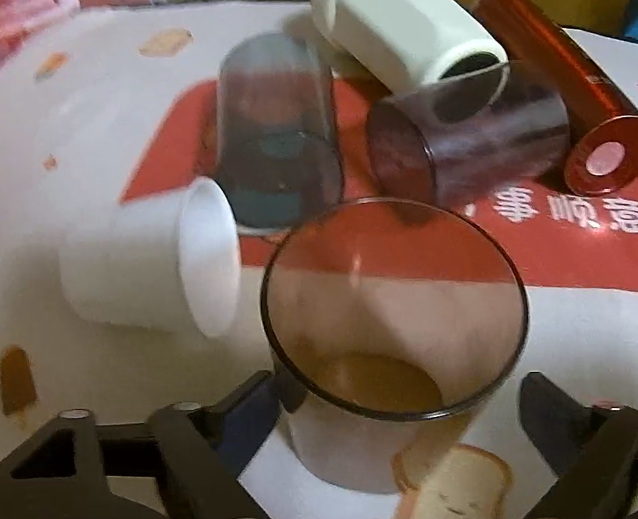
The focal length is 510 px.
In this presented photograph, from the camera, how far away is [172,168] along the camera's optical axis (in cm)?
28.6

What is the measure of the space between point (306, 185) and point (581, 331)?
0.469ft

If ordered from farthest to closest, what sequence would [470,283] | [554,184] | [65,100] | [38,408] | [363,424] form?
[65,100], [554,184], [38,408], [470,283], [363,424]

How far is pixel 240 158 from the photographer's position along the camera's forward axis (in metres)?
0.217

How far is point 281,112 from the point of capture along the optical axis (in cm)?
22.2

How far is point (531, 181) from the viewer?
0.272 meters

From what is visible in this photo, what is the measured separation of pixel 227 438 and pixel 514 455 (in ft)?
0.401

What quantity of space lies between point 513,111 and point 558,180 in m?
0.073

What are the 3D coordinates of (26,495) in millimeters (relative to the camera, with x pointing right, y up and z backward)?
(-47, -36, -64)

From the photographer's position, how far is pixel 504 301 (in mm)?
124

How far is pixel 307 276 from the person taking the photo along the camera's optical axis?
139mm

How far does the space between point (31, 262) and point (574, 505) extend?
26.7 cm

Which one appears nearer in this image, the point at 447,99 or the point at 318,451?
the point at 318,451

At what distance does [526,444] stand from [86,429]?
158mm

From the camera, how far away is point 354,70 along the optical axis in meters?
0.348

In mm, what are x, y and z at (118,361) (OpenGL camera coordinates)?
(-88, -44, -207)

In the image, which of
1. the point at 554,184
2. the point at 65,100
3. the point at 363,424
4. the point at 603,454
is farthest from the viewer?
the point at 65,100

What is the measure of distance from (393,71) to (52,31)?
38.8 cm

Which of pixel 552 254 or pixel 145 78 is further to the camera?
pixel 145 78

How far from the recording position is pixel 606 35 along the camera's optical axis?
41.3 cm

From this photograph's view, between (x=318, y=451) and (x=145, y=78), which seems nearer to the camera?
(x=318, y=451)

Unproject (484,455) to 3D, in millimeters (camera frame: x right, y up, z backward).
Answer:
(61, -75, -177)

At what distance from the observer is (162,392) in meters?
0.198
